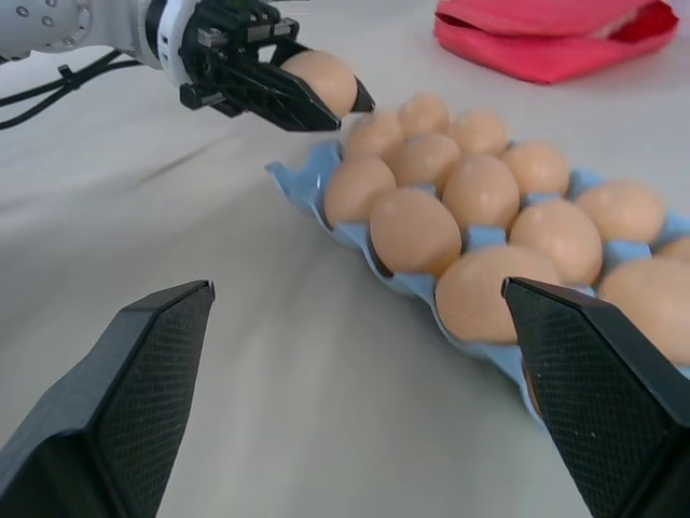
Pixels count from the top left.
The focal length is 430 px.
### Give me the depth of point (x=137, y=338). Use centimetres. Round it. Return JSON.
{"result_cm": 7}

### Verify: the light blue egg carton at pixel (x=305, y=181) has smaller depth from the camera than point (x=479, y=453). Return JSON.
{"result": false}

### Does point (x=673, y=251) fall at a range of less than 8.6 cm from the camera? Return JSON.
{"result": false}

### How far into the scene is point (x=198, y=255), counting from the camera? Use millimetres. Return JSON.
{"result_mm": 243}

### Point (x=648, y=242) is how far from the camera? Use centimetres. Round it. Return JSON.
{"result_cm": 19}

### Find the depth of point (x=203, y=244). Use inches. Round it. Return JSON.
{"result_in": 10}

